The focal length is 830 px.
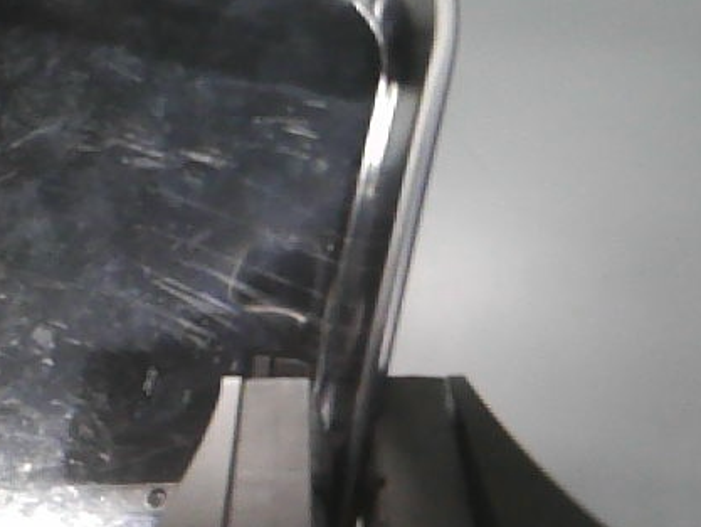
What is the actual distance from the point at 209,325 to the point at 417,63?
64 millimetres

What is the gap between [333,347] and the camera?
0.481 feet

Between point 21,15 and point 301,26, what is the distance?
0.058 metres

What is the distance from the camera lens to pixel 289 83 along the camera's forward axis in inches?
6.42

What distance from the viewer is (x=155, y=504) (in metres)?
0.149

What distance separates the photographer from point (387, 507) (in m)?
0.095

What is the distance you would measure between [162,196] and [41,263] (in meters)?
0.027

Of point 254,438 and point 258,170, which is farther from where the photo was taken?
point 258,170

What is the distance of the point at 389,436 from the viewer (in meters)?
0.107

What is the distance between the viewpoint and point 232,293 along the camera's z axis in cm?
16.2

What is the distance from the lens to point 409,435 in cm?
10.6

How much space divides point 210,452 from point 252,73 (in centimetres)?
8.7

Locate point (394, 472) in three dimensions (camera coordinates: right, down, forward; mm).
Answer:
(5, 25, 100)

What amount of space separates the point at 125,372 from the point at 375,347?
0.059 m

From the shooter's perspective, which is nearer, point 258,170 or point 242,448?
point 242,448

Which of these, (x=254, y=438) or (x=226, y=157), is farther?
(x=226, y=157)

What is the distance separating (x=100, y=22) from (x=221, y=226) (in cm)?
4.9

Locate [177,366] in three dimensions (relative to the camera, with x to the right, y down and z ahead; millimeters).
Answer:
(-33, 19, 159)

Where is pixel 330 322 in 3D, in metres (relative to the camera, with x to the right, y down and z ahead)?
(-0.004, 0.011, 0.150)

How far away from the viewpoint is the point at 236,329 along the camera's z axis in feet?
0.525

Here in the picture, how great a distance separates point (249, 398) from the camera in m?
0.113
